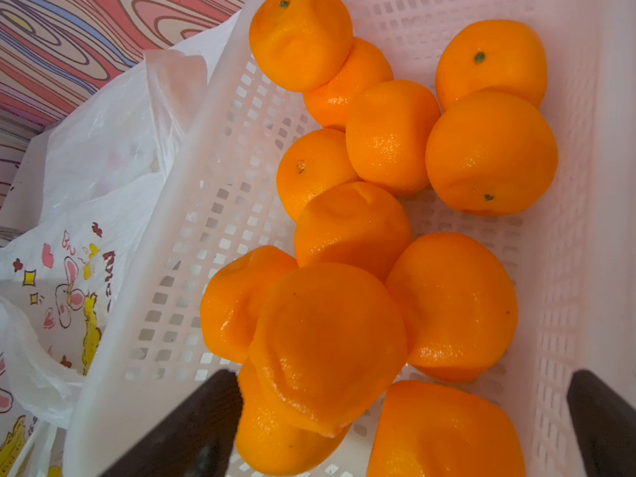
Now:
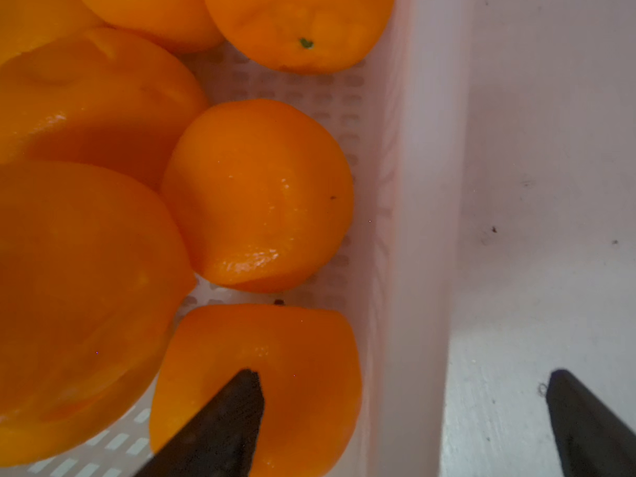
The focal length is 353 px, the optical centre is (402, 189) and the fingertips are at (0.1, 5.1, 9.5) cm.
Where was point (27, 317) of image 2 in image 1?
[334, 360]
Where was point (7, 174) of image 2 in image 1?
[327, 269]
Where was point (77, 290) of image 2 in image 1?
[356, 348]
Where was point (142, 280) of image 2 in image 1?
[388, 350]
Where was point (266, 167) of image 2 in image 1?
[461, 283]
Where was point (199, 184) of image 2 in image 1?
[417, 289]
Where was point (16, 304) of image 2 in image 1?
[330, 350]
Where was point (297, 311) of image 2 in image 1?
[475, 398]
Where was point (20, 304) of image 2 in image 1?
[332, 351]
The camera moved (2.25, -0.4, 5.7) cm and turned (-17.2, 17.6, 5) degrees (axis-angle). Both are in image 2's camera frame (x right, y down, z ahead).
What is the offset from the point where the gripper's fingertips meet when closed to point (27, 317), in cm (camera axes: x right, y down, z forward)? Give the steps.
Match in image 1: (334, 360)
Lens distortion: small
Corrected for the turn = (334, 360) rotated by (17.2, -17.6, -5) degrees = (235, 263)
Disparity in x = 235 - 27 = 208 px
Pixels from centre = 235 - 402 = -167 px
Depth = (focal length × move right - pixels from centre × move ahead) / disparity = (353 × 2.25 - (-167) × 5.7) / 208 = (794.25 - (-951.9)) / 208 = 1746.15 / 208 = 8.4 cm
Right of the camera ≈ -9.0 cm
Down from the camera ≈ 2.9 cm
Offset = (right, down, depth) - fingertips = (-9.0, 2.9, 8.4) - (0.1, 5.1, 9.5) = (-9.1, -2.2, -1.1) cm
Between the fingers? no
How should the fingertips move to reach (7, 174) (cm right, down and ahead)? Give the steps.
Match in image 1: (327, 269)
Lens distortion: small
Corrected for the turn = (327, 269) rotated by (17.2, -17.6, -5) degrees = (208, 176)
Disparity in x = 208 - 7 = 201 px
Pixels from centre = 208 - 402 = -194 px
Depth = (focal length × move right - pixels from centre × move ahead) / disparity = (353 × 2.25 - (-194) × 5.7) / 201 = (794.25 - (-1105.8)) / 201 = 1900.05 / 201 = 9.5 cm
Right of the camera = (x - centre x) × depth / focal length = (7 - 402) × 9.5 / 353 = -10.6 cm
Down from the camera = (y - centre y) × depth / focal length = (174 - 189) × 9.5 / 353 = -0.4 cm
Offset = (right, down, depth) - fingertips = (-10.6, -0.4, 9.5) - (0.1, 5.1, 9.5) = (-10.7, -5.5, 0.0) cm
Between the fingers? no
